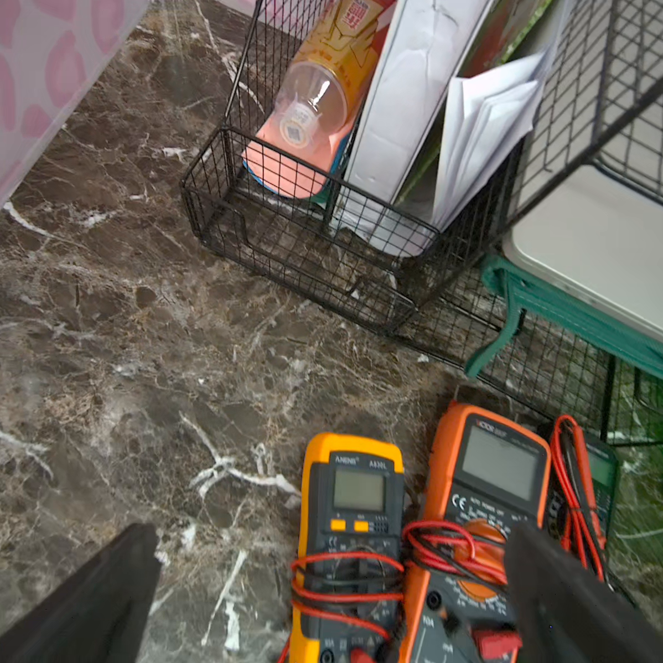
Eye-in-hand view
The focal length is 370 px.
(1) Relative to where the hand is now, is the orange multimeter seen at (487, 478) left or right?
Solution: right
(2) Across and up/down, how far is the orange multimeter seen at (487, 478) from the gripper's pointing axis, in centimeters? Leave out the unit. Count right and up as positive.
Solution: [11.4, -12.1]
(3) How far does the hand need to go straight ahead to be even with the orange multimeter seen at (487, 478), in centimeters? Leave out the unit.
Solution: 13.1
